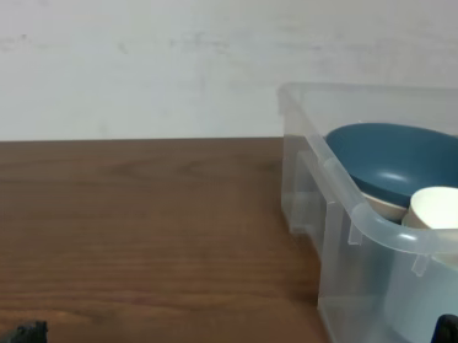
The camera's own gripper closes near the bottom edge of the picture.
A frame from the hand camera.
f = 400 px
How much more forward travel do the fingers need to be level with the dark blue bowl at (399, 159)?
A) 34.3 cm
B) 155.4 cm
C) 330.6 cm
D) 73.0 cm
A

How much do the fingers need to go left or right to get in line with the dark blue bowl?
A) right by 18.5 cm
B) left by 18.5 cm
A

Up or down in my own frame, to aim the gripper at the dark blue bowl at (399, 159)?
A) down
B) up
A

